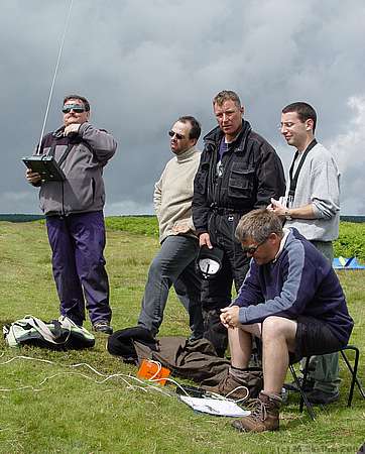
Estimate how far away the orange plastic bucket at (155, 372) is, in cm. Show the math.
Edge pixels: (139, 367), (169, 376)
Real size: about 27.3 cm
Size in the image = sqrt((169 - 139)^2 + (376 - 367)^2) = 31 px
Focal length: about 750 px
Distance = focal length * real size / size in the image = 750 * 27.3 / 31 = 660.5 cm
